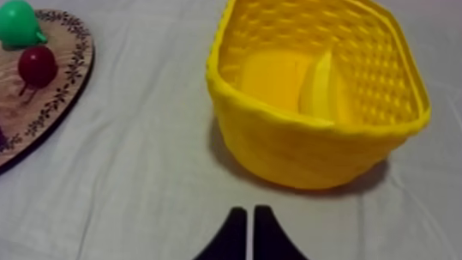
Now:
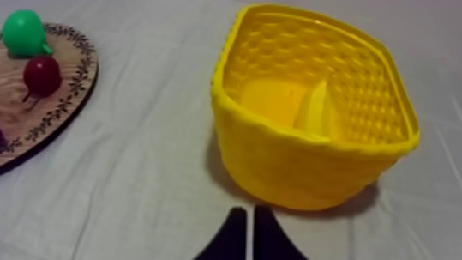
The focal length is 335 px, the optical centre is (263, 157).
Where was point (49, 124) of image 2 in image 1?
[47, 117]
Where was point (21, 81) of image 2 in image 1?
[16, 73]
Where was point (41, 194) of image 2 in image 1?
[44, 189]
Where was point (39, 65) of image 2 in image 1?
[33, 57]
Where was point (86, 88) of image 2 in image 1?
[82, 75]
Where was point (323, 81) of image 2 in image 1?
[328, 51]
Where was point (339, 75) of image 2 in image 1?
[345, 44]
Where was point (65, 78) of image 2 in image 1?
[61, 66]
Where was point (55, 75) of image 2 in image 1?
[50, 64]
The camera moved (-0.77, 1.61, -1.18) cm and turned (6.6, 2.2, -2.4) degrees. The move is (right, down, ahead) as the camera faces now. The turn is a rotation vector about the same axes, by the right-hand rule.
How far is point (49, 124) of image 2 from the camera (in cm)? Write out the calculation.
In image 1: (47, 117)
Lens distortion: too large to triangulate
Estimated depth ≈ 29.6 cm
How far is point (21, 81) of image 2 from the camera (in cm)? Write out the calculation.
In image 1: (16, 73)
Lens distortion: too large to triangulate
Estimated depth ≈ 33.7 cm
